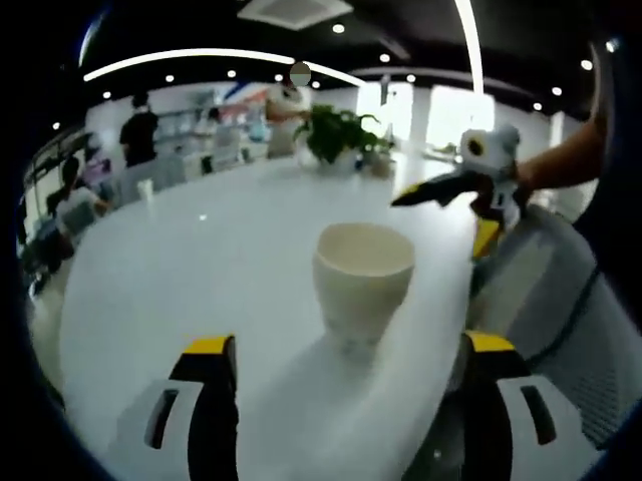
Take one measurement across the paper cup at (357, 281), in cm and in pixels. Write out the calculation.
Physical size ≈ 6.6 cm
Edge pixels: (313, 274), (407, 291)
Size in pixels = sqrt((407 - 313)^2 + (291 - 274)^2) = 96 px
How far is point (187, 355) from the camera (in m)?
0.070
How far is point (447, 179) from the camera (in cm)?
27.4
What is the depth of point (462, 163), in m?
0.256
